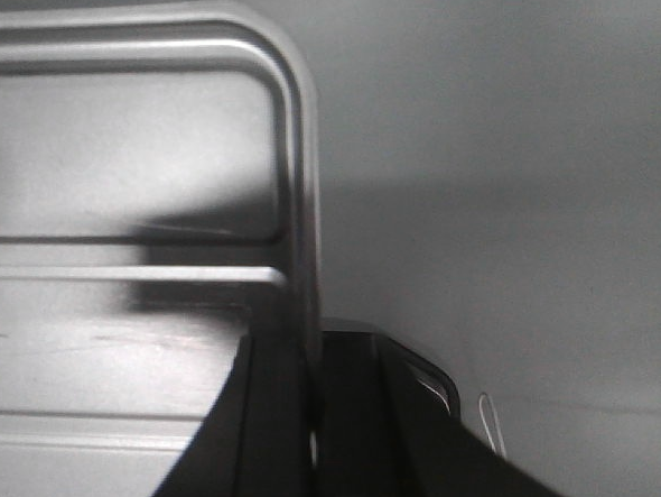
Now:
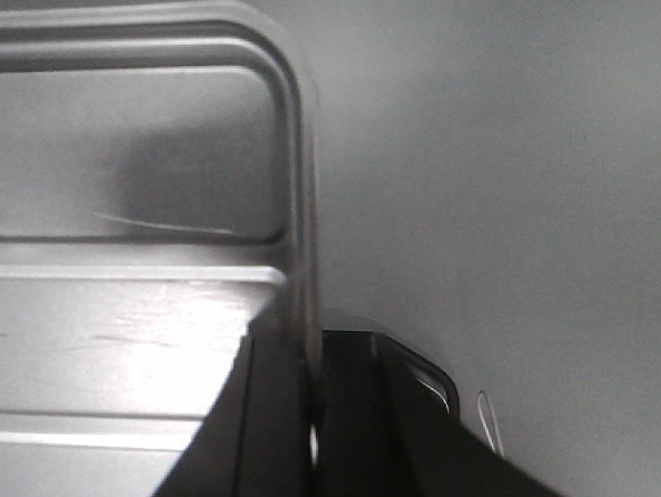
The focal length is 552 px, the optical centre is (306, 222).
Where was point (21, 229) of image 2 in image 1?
[17, 227]
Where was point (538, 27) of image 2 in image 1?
[539, 28]
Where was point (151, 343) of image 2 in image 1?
[148, 342]
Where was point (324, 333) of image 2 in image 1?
on the gripper
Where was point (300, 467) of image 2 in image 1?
on the gripper
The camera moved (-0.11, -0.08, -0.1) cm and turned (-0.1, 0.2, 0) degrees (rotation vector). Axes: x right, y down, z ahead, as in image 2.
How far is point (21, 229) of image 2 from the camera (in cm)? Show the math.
In image 1: (17, 227)
Lens distortion: small
Corrected for the turn = (17, 227) rotated by (0.1, -0.2, 0) degrees = (15, 226)
Shift in x = 15 - 21 = -6 px, too small to triangulate
Estimated depth ≈ 14.0 cm
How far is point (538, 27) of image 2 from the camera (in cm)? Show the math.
In image 1: (539, 28)
Lens distortion: small
Corrected for the turn = (539, 28) rotated by (0.1, -0.2, 0) degrees = (537, 27)
Shift in x = 537 - 538 = -1 px, too small to triangulate
Estimated depth ≈ 94.8 cm
